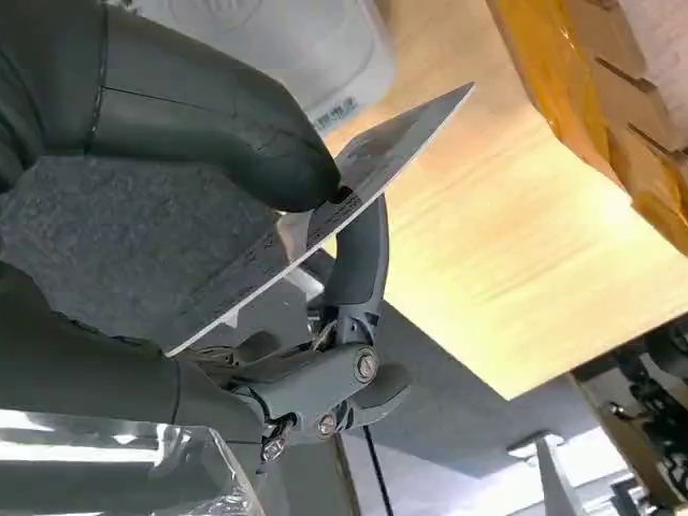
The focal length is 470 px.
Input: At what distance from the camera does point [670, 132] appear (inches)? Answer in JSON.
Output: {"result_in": 5.4}
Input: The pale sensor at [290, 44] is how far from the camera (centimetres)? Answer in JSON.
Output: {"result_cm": 16.7}
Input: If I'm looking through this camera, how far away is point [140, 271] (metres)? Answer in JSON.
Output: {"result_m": 1.233}
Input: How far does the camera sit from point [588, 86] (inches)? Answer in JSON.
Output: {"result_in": 6.6}
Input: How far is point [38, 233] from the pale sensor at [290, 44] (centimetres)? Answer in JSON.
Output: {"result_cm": 115.0}
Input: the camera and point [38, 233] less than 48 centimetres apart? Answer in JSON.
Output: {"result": false}
